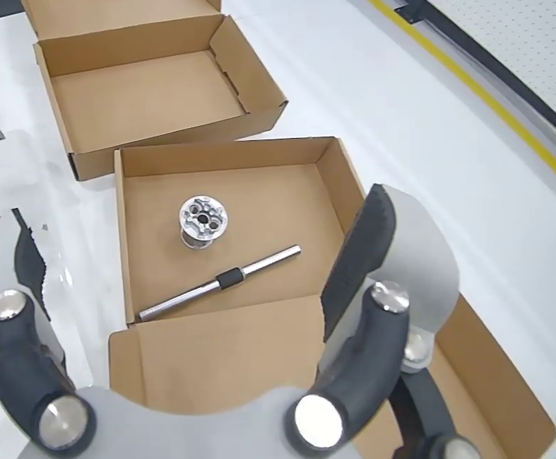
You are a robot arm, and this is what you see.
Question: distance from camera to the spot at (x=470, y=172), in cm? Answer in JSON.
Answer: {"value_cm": 127.5}

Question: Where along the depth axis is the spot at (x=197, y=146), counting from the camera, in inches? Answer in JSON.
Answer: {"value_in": 17.2}

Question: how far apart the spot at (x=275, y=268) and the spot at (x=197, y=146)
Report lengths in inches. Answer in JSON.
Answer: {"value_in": 7.4}

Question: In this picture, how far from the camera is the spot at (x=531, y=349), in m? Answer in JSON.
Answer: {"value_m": 1.084}

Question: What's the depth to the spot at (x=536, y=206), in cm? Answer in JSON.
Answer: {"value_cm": 134.1}

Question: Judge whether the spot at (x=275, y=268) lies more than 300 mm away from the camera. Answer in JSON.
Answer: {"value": true}

